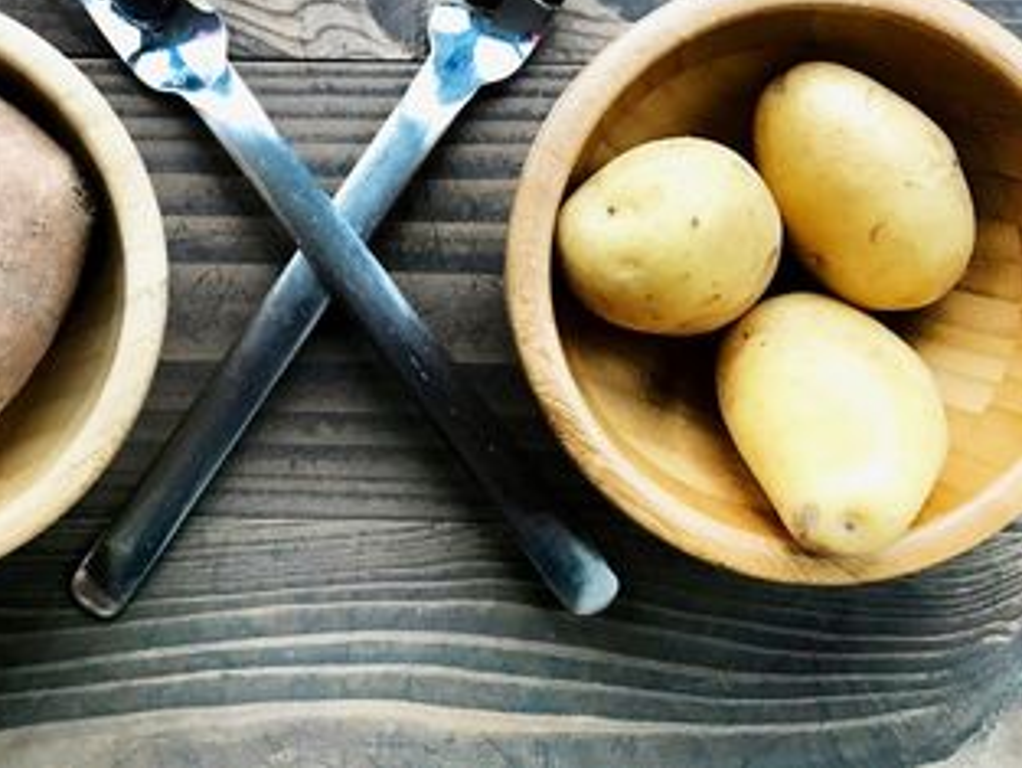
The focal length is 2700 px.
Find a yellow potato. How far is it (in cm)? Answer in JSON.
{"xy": [834, 419], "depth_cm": 58.6}
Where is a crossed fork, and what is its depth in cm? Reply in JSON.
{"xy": [318, 220], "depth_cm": 64.9}
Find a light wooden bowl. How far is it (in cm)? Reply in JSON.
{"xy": [971, 341], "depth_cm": 62.8}
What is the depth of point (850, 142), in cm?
59.7
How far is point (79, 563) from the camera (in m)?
0.667
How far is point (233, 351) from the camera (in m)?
0.657
